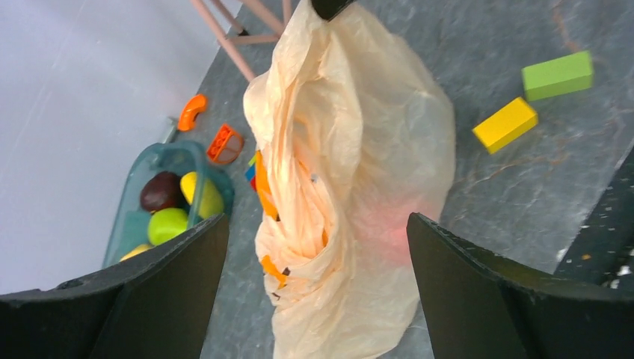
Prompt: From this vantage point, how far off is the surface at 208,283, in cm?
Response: 12.1cm

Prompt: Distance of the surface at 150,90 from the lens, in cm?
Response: 65.2cm

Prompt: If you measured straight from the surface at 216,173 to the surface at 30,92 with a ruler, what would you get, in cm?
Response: 34.0cm

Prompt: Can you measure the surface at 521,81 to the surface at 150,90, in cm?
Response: 64.5cm

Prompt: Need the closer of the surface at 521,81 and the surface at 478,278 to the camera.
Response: The surface at 478,278

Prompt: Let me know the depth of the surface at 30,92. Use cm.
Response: 53.3cm

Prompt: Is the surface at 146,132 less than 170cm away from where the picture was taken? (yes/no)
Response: Yes

